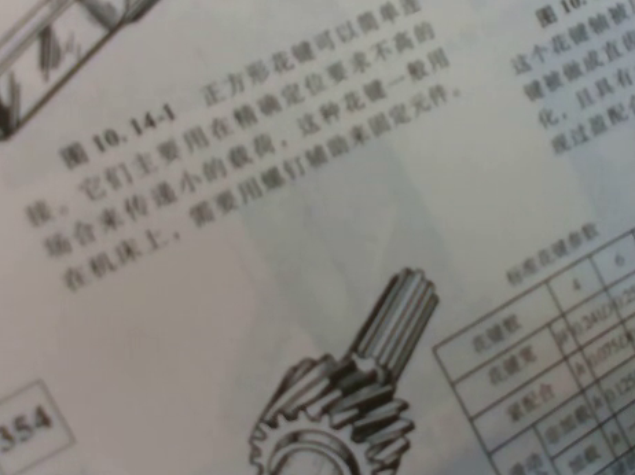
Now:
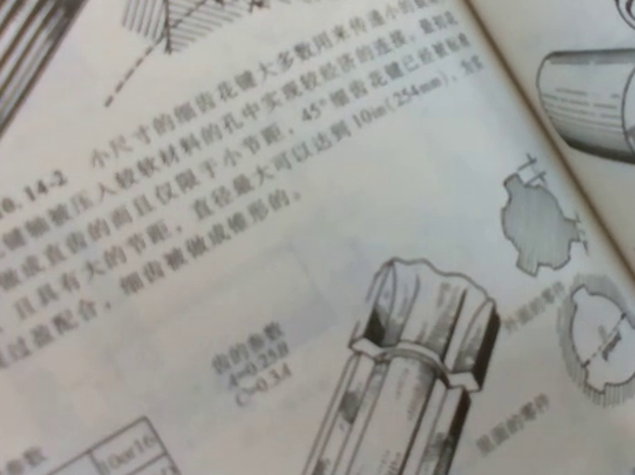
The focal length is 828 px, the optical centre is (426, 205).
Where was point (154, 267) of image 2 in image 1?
out of view
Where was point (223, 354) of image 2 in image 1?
out of view
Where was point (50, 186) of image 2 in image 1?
out of view
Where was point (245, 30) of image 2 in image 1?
out of view
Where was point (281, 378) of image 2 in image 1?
out of view
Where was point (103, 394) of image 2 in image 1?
out of view
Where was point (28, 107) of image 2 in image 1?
out of view
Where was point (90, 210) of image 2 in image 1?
out of view
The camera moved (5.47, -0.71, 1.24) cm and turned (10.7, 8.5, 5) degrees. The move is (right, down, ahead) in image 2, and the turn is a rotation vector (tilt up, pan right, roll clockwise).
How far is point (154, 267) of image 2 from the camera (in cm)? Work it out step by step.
Match in image 1: out of view, so can't triangulate
Depth by eye ≈ 10.9 cm
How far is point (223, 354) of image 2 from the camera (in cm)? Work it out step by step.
Match in image 1: out of view, so can't triangulate
Depth by eye ≈ 11.0 cm
